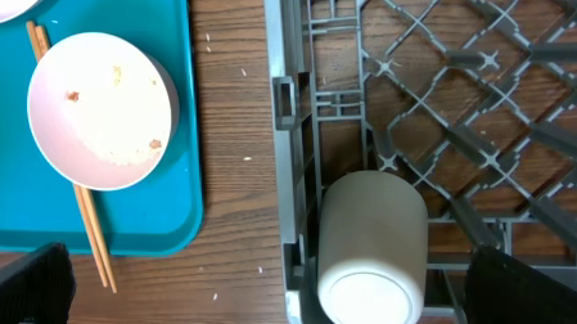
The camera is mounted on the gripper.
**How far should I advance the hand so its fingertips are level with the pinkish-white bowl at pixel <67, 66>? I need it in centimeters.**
24.2cm.

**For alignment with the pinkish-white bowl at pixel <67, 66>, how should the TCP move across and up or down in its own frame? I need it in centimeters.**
Left 16.0cm, then down 3.1cm.

